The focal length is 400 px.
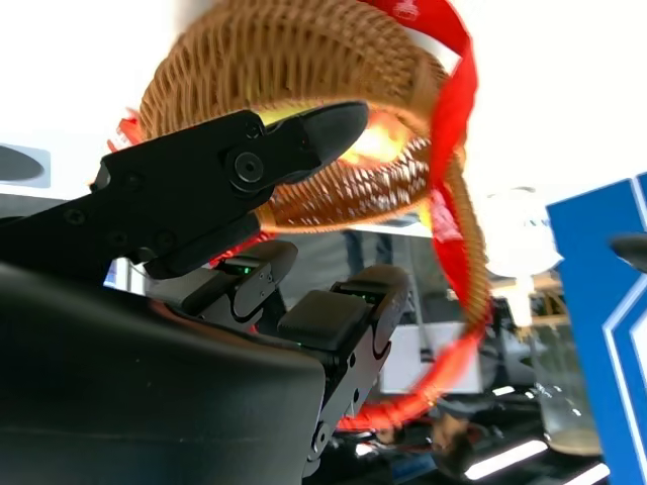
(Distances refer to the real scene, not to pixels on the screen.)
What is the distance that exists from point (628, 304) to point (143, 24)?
3.777 feet

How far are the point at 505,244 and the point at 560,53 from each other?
26.3 cm

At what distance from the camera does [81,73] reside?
258 millimetres

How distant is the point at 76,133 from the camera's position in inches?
12.96

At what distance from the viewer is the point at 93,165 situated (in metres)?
0.384

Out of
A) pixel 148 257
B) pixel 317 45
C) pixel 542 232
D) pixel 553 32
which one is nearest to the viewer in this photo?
pixel 148 257

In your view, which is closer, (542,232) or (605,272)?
(542,232)

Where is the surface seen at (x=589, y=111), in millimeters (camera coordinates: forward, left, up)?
(392, -262, 133)

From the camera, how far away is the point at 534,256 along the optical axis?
50.4cm

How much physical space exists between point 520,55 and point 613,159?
33.5cm

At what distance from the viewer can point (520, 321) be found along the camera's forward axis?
1.279 metres

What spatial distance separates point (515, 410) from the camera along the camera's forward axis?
14.965 feet

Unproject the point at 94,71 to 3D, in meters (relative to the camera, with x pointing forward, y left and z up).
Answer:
(0.259, 0.152, 0.114)

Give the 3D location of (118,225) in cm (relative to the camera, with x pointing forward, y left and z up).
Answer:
(7.1, 3.7, 0.4)

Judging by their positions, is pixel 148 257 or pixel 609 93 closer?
pixel 148 257

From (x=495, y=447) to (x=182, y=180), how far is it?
17.319ft

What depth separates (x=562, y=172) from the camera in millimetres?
558

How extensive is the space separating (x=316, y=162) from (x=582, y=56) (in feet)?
1.039

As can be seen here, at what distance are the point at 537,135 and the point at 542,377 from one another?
1.125 m

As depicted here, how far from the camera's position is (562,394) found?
1.219 m

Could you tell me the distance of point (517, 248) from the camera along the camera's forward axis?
0.502 m

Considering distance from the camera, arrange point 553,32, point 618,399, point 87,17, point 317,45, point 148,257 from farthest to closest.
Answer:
point 618,399
point 553,32
point 87,17
point 317,45
point 148,257

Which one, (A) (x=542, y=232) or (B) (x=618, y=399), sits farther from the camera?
(B) (x=618, y=399)
